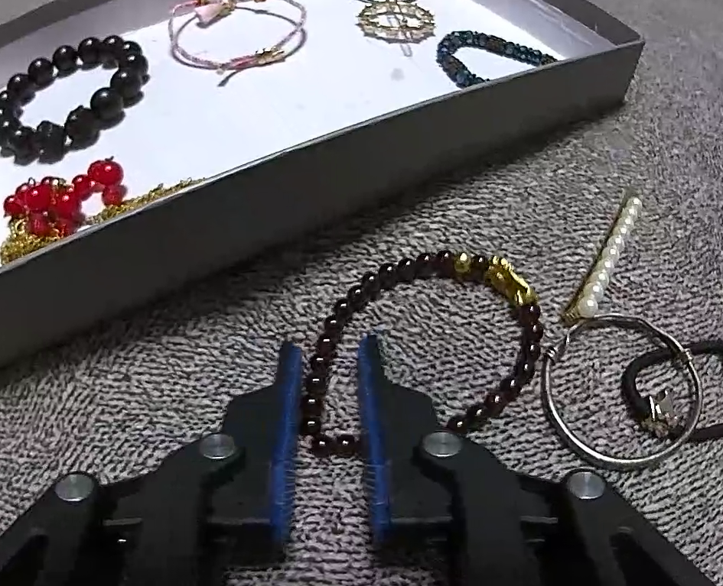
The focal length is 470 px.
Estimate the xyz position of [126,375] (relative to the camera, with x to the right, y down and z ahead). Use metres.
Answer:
(-0.060, 0.023, 0.111)

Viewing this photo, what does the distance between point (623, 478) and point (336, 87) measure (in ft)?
0.567

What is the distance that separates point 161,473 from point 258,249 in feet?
0.233

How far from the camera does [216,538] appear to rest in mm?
66

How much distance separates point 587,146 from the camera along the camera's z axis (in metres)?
0.168

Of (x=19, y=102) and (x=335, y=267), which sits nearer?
(x=335, y=267)

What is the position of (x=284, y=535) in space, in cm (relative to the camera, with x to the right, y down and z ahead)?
(-1.2, 3.9, 6.8)

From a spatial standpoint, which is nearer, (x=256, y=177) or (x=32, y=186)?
(x=256, y=177)

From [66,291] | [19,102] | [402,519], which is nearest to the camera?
[402,519]

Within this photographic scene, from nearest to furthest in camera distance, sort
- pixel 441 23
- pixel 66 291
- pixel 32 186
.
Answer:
pixel 66 291, pixel 32 186, pixel 441 23

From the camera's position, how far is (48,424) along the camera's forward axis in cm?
10.1

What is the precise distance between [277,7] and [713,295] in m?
0.251

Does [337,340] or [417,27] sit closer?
[337,340]

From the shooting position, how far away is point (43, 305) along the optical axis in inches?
3.86

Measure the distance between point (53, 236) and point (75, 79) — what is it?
0.112 meters

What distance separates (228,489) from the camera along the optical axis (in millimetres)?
73

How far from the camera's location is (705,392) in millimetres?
109

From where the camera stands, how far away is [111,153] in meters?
0.157

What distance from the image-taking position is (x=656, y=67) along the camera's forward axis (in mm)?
218

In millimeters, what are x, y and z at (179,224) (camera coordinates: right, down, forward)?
(-43, -16, 104)

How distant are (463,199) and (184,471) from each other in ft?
0.382

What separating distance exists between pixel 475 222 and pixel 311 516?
0.097 m

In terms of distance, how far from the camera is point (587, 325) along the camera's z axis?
0.124m
